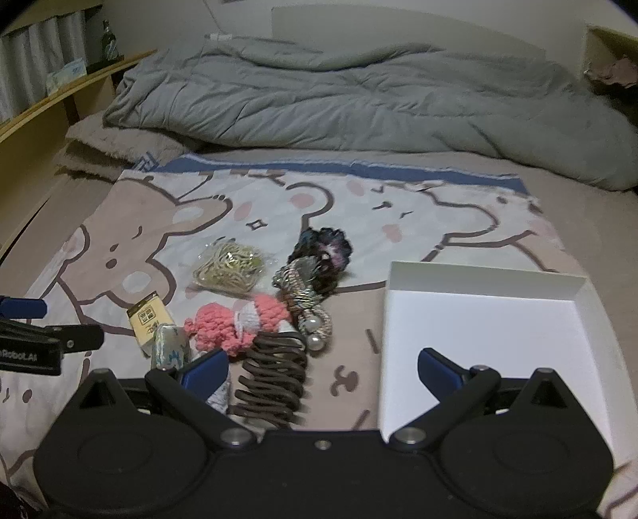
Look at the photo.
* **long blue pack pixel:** Not in the image.
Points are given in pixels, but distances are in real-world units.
* **the point at column 413, row 322 to the point at column 454, row 234 dist:** 19.5cm.
* **distance the point at column 512, row 162 to the dark scrunchie at pixel column 322, row 251:** 67.2cm.
* **the white tray at pixel column 494, row 331 z-depth:** 32.6cm.
* **the point at column 471, row 334 camera depth:** 32.7cm.
